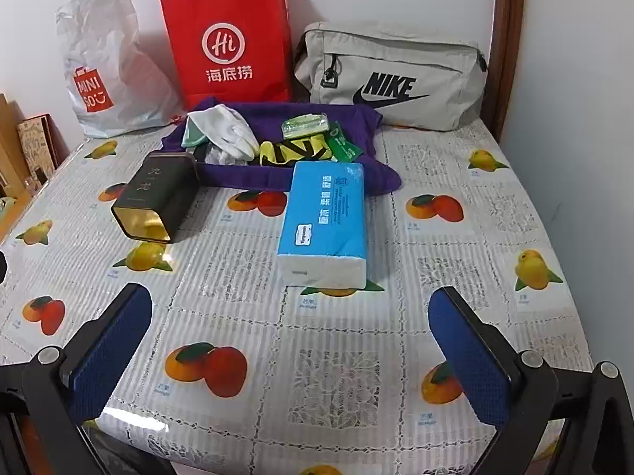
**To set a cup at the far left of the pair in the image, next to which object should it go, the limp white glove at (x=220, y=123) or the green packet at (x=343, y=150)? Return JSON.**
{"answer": "the limp white glove"}

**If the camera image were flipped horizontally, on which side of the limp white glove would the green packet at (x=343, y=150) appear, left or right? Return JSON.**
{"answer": "left"}

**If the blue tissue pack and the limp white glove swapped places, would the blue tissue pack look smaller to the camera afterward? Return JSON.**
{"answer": "yes"}

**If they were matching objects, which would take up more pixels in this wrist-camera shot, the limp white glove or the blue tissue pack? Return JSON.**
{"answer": "the blue tissue pack"}

